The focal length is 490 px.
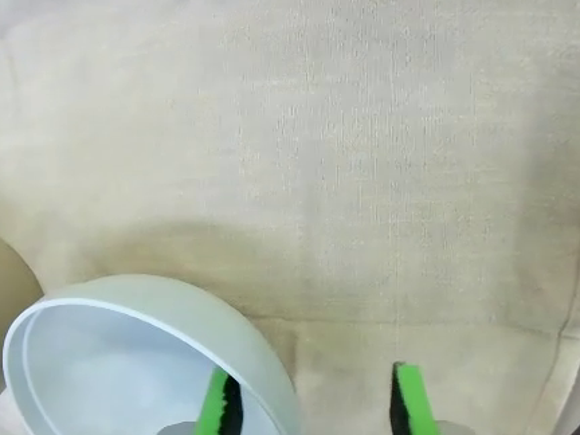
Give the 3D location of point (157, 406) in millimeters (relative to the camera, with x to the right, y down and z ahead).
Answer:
(-53, 74, 177)

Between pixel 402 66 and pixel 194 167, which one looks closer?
pixel 402 66

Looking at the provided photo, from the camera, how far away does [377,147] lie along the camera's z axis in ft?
0.48

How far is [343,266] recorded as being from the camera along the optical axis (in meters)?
0.16

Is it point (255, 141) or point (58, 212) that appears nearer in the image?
point (255, 141)

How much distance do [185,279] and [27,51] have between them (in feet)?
0.36

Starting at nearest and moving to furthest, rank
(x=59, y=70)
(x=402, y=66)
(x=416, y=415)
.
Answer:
(x=416, y=415)
(x=402, y=66)
(x=59, y=70)

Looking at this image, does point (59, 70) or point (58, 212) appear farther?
point (58, 212)

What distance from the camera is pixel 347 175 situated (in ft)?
0.50

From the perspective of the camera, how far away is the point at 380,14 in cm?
13.2

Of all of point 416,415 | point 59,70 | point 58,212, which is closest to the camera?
point 416,415

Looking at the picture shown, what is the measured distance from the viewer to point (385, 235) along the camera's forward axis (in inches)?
6.12

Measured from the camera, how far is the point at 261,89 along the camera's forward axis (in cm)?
14.8

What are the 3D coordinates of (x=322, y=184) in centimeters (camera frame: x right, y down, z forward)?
(1.0, -1.1, 15.5)

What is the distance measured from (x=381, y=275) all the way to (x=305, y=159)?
0.05m

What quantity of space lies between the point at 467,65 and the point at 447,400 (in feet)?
0.40

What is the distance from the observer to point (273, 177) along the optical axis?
0.16 meters

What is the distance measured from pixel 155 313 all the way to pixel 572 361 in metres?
0.14

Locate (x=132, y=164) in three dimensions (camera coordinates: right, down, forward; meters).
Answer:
(-0.057, -0.020, 0.169)

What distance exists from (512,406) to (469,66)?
0.13 metres

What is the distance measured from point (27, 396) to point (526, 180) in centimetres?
19.5

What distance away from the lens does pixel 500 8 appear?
0.401 ft

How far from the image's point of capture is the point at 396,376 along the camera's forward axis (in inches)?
5.21
